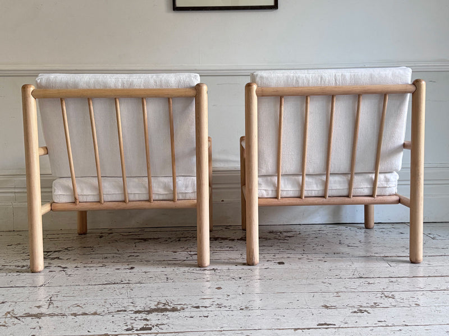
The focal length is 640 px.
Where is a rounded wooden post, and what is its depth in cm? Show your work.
Location: (32, 178)
Endpoints: (27, 84), (37, 271)
Span in the image = sqrt((37 - 27)**2 + (271 - 84)**2) = 187 px
Real span ~ 71.9 cm
Distance = focal length * real span / span in the image = 640 * 71.9 / 187 = 246.1 cm
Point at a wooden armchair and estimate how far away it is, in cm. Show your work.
Location: (331, 144)
Endpoints: (240, 153), (424, 134)
Span in the image = sqrt((424 - 240)**2 + (153 - 134)**2) = 185 px
Real span ~ 71.9 cm
Distance = focal length * real span / span in the image = 640 * 71.9 / 185 = 248.7 cm
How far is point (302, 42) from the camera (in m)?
3.202
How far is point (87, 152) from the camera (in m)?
2.495
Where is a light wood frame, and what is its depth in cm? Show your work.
Location: (124, 204)
Endpoints: (25, 164), (210, 162)
Span in the image = sqrt((210 - 25)**2 + (164 - 162)**2) = 185 px
Real span ~ 71.4 cm
Distance = focal length * real span / span in the image = 640 * 71.4 / 185 = 247.0 cm
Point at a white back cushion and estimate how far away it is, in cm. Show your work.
Location: (339, 122)
Endpoints: (258, 126), (406, 115)
Span in the image = sqrt((406 - 258)**2 + (126 - 115)**2) = 148 px
Real span ~ 57.6 cm
Distance = focal length * real span / span in the image = 640 * 57.6 / 148 = 249.1 cm
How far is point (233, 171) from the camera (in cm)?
324.4
